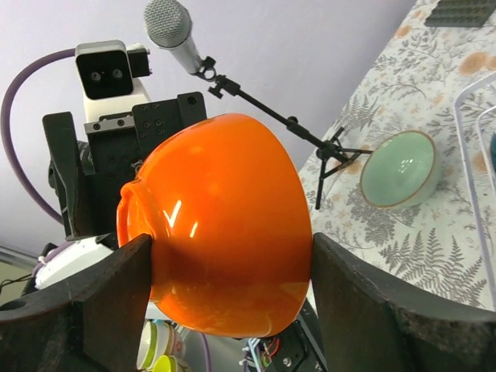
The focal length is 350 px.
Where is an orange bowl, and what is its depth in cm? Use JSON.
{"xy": [212, 197], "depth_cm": 12.9}
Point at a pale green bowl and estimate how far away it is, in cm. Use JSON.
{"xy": [402, 171], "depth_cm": 51.6}
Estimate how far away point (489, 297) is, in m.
0.376
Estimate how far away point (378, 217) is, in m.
0.559
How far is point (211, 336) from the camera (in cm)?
82.9
